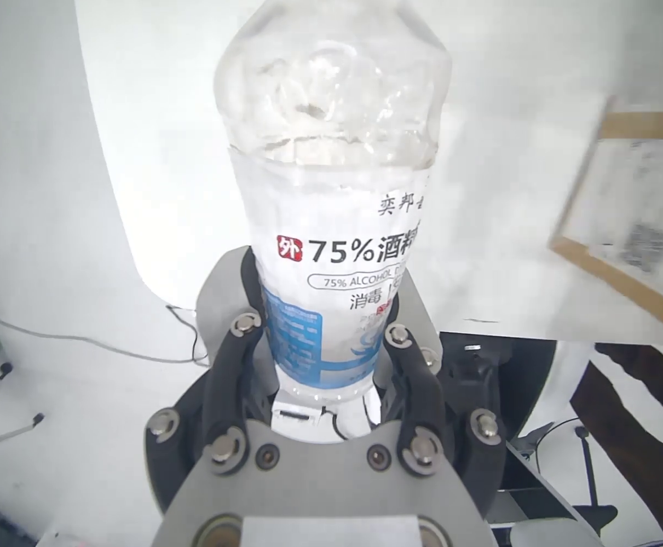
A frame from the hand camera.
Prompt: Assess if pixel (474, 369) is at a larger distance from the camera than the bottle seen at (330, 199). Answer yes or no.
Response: Yes.

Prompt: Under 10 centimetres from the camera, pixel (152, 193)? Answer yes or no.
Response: No.

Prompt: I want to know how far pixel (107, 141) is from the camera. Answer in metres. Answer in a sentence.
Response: Seen from the camera, pixel (107, 141) lies at a depth of 0.201 metres.

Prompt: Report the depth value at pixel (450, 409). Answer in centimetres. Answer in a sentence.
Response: Relative to the camera, pixel (450, 409) sits at a depth of 7.5 centimetres.

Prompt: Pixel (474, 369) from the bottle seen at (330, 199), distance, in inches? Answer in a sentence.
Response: The estimated distance from the bottle seen at (330, 199) to pixel (474, 369) is 34.1 inches.

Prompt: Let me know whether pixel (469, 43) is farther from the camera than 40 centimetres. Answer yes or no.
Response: No.

